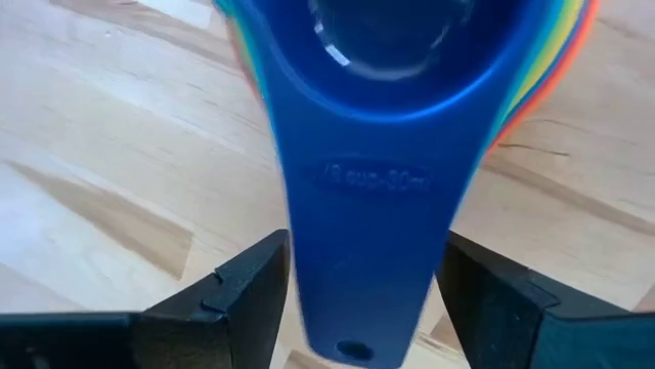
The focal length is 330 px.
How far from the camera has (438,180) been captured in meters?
0.07

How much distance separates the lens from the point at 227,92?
0.485ft

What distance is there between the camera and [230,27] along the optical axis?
14.0 cm

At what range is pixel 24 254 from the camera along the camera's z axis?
0.20 metres

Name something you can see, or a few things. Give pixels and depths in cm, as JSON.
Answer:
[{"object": "blue handle", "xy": [364, 195], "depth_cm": 7.5}]

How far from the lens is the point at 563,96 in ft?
0.40

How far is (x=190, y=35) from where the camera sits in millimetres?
144

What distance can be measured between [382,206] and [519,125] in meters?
0.08

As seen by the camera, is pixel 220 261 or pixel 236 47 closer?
pixel 236 47

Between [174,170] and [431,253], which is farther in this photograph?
[174,170]

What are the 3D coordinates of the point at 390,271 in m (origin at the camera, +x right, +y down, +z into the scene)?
(0.014, 0.022, 0.086)

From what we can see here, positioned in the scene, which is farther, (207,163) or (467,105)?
(207,163)

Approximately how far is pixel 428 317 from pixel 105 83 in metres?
0.19

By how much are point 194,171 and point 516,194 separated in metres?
0.14

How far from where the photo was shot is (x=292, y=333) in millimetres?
176

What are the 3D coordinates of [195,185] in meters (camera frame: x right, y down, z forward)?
(-0.068, -0.001, 0.164)

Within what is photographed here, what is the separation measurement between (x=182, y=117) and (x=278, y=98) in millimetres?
107

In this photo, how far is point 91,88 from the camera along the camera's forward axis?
16.2 centimetres
